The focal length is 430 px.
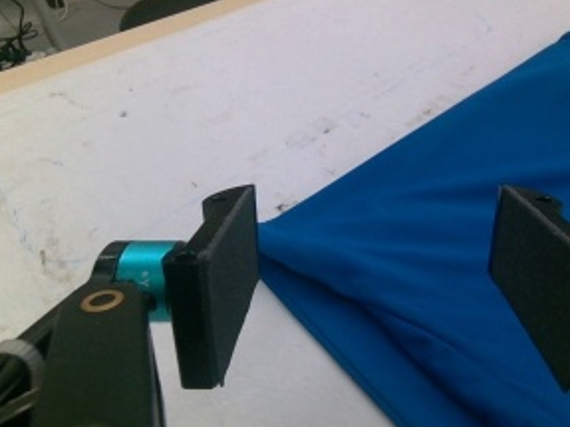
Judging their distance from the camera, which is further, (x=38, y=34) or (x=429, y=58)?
(x=38, y=34)

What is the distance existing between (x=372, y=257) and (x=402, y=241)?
1.9 centimetres

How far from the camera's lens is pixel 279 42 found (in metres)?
0.39

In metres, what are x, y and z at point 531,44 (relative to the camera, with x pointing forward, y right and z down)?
(0.356, 0.217, -0.150)

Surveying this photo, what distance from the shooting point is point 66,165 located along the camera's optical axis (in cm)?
29.6

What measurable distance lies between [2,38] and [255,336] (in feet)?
6.64

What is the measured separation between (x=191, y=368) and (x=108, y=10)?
2.36 meters

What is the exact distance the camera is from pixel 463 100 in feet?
0.97

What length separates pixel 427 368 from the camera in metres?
0.17

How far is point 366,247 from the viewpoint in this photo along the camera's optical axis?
222 mm

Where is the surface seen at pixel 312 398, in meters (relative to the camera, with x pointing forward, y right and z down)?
(0.178, 0.012, 0.076)

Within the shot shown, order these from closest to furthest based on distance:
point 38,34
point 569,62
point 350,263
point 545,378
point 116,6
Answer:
1. point 545,378
2. point 350,263
3. point 569,62
4. point 38,34
5. point 116,6

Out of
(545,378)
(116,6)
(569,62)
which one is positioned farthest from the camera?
(116,6)

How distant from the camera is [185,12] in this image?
0.45 metres

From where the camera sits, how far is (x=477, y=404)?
0.16 metres

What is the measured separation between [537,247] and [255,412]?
0.14 metres

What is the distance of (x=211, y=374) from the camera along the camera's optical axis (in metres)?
0.08

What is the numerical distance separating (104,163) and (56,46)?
63.56 inches

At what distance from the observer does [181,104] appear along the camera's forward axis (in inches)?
13.10

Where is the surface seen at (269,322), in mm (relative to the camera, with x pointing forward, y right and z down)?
(203, -7, 51)

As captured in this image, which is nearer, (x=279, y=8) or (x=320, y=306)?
(x=320, y=306)

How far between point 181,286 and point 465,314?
152mm

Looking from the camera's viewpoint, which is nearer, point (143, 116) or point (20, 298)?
point (20, 298)
